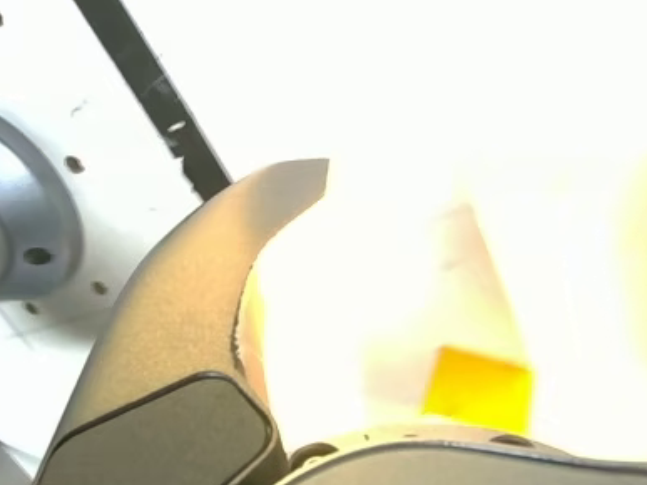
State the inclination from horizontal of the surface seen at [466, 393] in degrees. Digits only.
77
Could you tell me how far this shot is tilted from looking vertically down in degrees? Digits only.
39
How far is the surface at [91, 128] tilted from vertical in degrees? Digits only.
90
